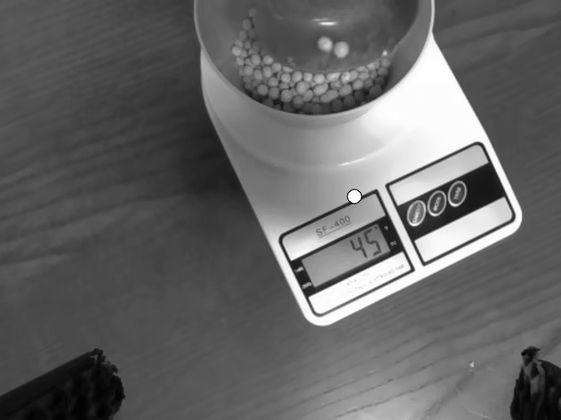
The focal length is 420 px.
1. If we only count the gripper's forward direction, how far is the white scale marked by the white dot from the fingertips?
171 mm
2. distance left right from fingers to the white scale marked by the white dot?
right 22 mm
